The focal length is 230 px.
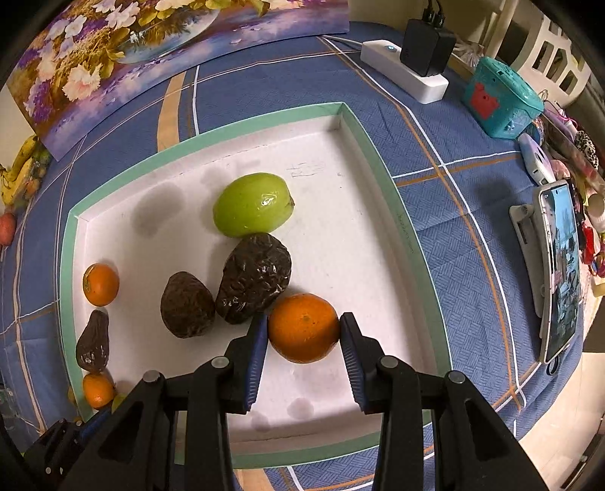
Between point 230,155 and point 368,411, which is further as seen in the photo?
point 230,155

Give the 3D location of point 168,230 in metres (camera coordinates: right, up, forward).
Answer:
(-0.103, 0.022, 0.158)

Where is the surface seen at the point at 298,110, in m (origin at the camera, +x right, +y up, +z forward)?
(-0.002, 0.112, 0.149)

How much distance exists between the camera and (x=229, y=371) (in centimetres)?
7.0

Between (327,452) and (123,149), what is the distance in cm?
33.5

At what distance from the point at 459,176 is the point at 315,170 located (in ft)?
0.417

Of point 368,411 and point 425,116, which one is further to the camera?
point 425,116

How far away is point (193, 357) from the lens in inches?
5.28

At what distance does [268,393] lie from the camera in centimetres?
12.7

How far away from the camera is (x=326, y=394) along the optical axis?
0.125m

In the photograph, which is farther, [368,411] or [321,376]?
[321,376]

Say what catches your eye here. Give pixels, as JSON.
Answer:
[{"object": "phone", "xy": [559, 264]}]

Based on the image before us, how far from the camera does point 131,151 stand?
183mm

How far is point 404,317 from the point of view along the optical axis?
0.134 meters

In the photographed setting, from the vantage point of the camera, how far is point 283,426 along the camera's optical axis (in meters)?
0.121

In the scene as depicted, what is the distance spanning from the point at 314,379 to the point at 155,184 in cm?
20.1

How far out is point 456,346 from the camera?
0.127 m

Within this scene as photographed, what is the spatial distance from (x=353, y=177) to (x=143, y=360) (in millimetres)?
211
